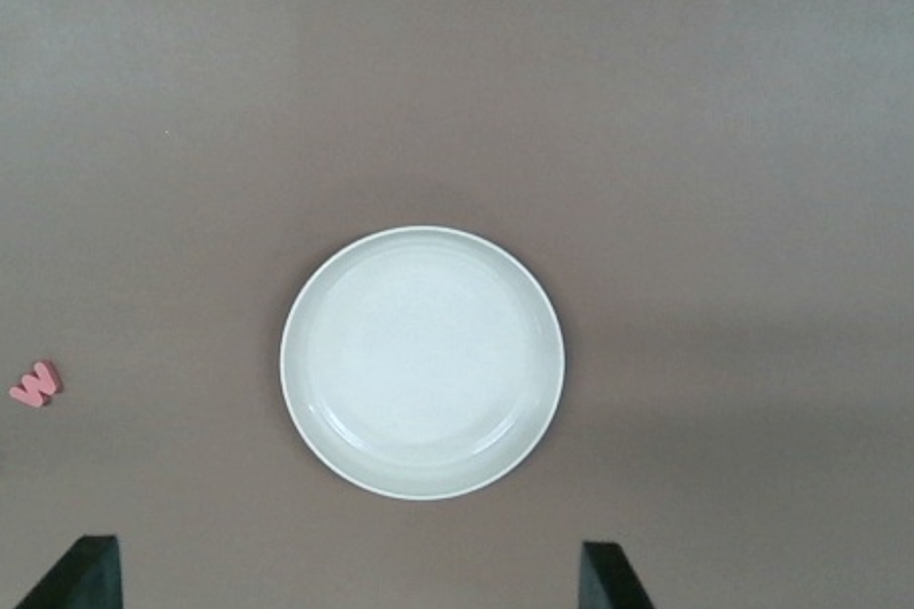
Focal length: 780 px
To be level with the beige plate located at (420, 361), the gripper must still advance 40.0 centimeters.
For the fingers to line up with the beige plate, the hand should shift 2.3 centimeters to the right.
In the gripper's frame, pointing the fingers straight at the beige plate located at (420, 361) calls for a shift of 2.3 centimeters to the right and 5.0 centimeters down.
